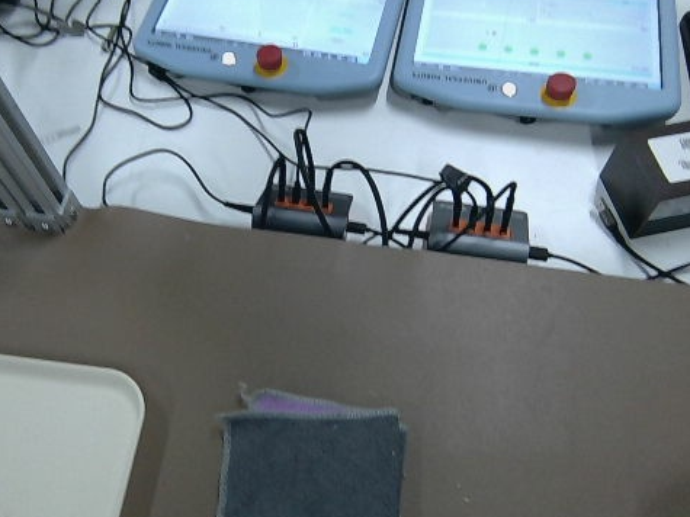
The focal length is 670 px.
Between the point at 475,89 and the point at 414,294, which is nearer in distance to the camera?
the point at 414,294

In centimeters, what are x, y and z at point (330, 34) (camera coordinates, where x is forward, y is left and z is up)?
(78.4, 1.7, 25.8)

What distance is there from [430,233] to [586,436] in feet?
0.783

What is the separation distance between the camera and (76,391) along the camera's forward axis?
496 mm

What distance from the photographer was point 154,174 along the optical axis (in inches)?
28.54

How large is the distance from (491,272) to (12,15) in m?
0.705

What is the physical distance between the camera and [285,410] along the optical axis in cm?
48.1

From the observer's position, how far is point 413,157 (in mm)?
733

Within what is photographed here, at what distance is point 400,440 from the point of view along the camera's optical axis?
472mm

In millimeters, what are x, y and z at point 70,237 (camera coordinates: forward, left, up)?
(561, 234, 18)

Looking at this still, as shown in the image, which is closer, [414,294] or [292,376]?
[292,376]

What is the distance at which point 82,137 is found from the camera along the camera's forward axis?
75.3 cm

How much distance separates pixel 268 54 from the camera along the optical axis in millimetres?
744

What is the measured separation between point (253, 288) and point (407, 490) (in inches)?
7.71

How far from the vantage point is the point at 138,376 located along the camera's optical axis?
504 millimetres

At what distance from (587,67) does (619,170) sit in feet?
0.466

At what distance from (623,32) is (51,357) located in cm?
68.8

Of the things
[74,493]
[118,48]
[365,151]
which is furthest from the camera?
[118,48]

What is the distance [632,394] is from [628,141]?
273 millimetres

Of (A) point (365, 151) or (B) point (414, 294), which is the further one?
(A) point (365, 151)

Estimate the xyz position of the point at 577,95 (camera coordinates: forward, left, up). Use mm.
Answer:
(733, -244, 172)

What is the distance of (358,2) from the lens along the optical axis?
809 mm

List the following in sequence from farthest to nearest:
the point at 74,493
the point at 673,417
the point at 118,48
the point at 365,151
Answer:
1. the point at 118,48
2. the point at 365,151
3. the point at 673,417
4. the point at 74,493
